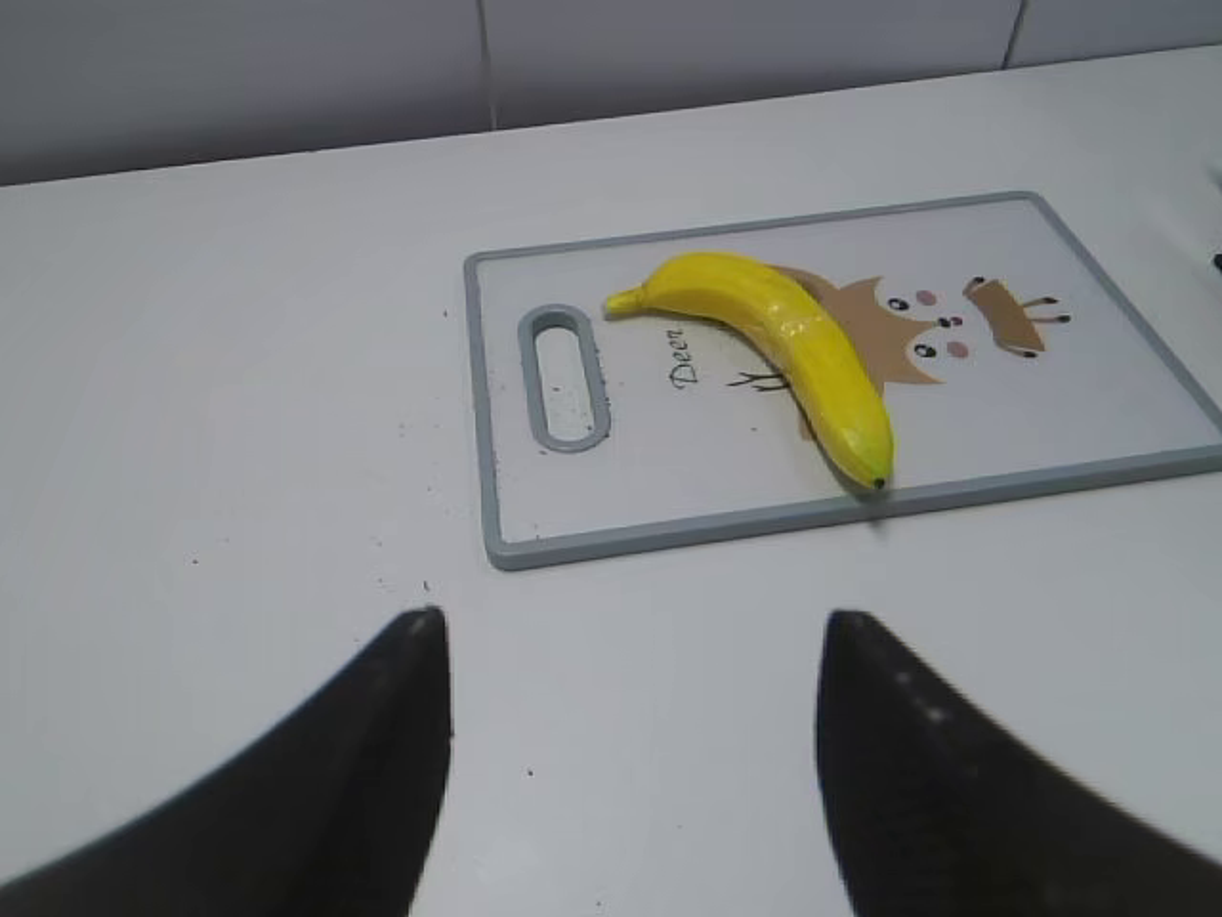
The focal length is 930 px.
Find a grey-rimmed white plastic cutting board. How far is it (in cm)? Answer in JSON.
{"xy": [503, 409], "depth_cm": 48.3}
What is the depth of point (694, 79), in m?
0.693
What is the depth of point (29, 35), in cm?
61.0
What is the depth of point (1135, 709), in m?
0.373
